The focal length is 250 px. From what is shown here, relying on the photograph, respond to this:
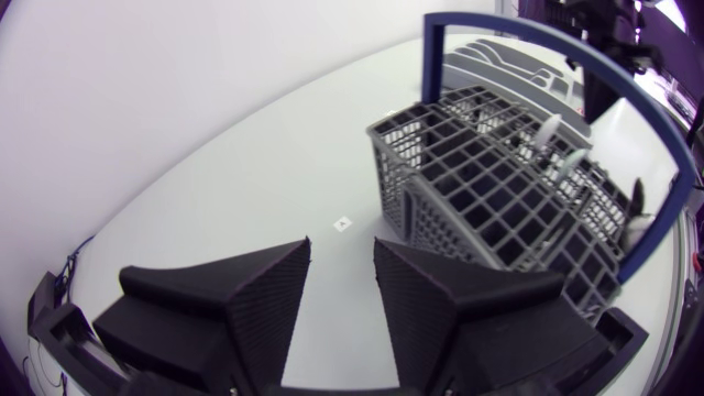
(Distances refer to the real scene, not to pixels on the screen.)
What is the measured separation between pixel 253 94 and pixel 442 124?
463 millimetres

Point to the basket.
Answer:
(495, 208)

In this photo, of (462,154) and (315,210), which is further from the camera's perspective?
(315,210)

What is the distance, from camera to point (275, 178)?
0.36 meters

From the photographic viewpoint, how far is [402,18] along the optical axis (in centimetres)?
67.4

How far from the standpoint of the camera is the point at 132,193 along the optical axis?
0.41m

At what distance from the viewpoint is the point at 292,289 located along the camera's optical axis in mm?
87

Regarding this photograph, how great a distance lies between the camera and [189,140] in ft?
1.54

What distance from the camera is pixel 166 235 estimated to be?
0.32 metres

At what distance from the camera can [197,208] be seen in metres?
0.35

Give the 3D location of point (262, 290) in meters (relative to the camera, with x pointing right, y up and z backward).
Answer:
(-0.021, -0.030, -0.059)

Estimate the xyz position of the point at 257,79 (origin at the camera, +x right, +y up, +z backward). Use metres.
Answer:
(-0.189, 0.224, -0.509)

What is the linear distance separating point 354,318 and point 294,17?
584mm

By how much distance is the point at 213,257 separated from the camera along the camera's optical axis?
0.28m

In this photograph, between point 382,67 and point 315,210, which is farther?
point 382,67

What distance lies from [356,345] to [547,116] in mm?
420

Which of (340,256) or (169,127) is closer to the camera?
(340,256)

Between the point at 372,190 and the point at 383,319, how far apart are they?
0.521 feet
